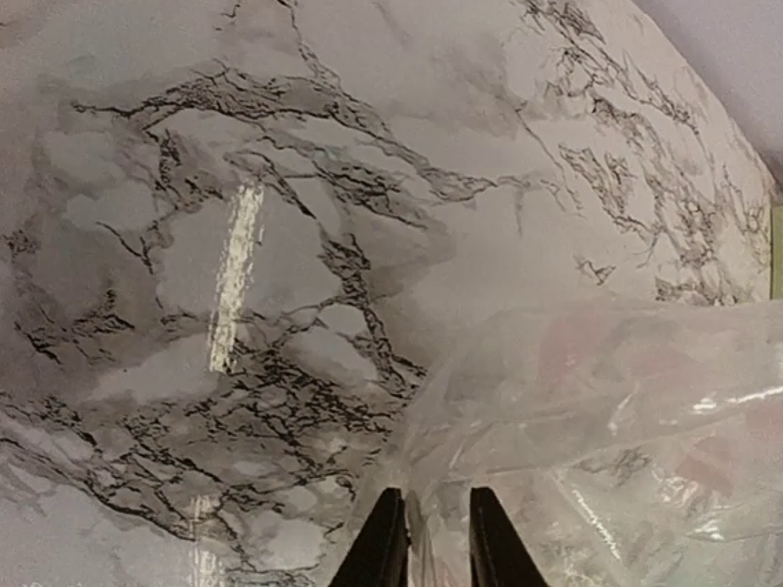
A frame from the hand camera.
Prompt: How far laterally do the gripper fingers have to travel to be aligned with the bag at <647, 437>?
Response: Right by 11.3cm

